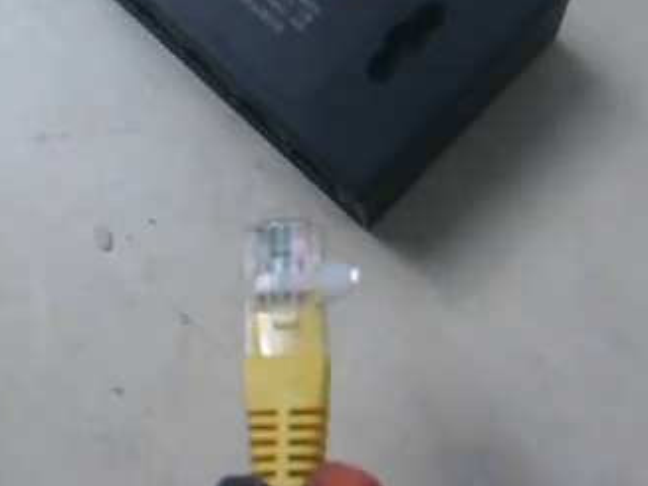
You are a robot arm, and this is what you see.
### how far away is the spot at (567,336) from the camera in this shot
176 millimetres

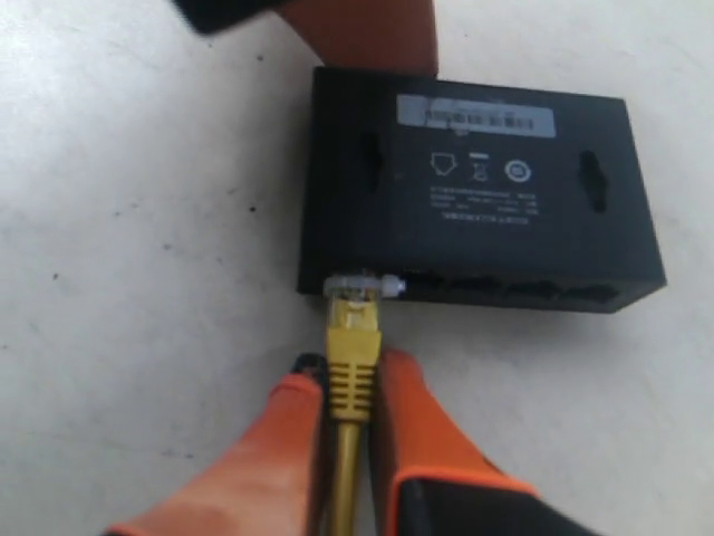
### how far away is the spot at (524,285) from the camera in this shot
124 millimetres

